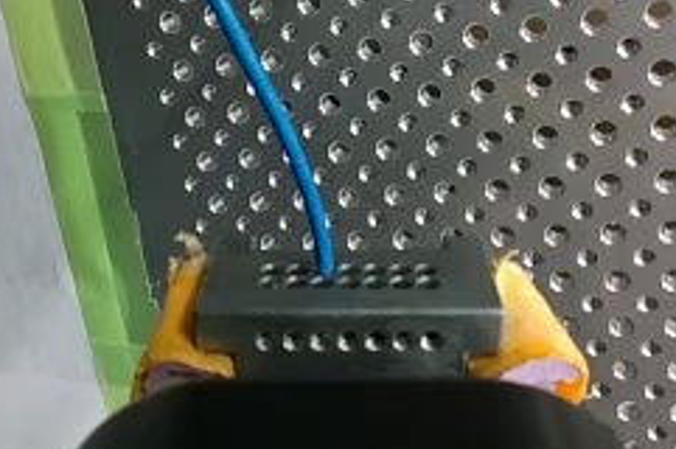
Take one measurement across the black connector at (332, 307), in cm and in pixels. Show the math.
Physical span ≈ 4.1 cm
Edges: (197, 307), (500, 307)
Span in the image = 500 - 197 = 303 px
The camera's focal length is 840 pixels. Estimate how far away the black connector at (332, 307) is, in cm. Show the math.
Distance = focal length × physical span / span in the image = 840 × 4.1 / 303 = 11.4 cm
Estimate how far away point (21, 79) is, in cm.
37.0
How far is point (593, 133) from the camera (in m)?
0.305
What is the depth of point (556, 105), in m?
0.302
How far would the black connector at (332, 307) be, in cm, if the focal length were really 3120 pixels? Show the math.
Distance = focal length × physical span / span in the image = 3120 × 4.1 / 303 = 42.2 cm
